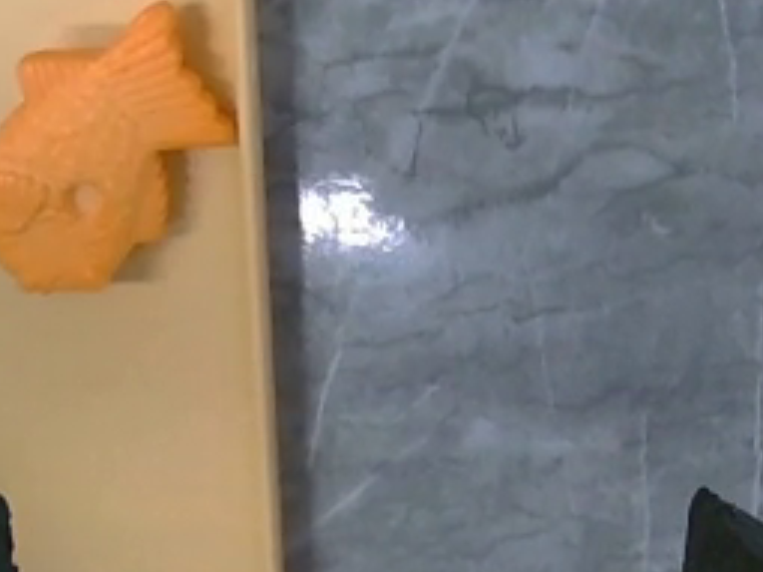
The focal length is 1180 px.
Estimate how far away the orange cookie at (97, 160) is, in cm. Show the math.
Actual span ≈ 4.0 cm
Edge pixels: (39, 52), (142, 242)
Span in pixels = √((142 - 39)² + (242 - 52)²) = 216 px
Depth = focal length · actual span / span in pixels = 1180 · 4.0 / 216 = 21.9 cm
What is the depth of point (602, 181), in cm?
22.4
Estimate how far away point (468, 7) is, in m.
0.216
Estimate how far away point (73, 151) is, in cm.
22.3
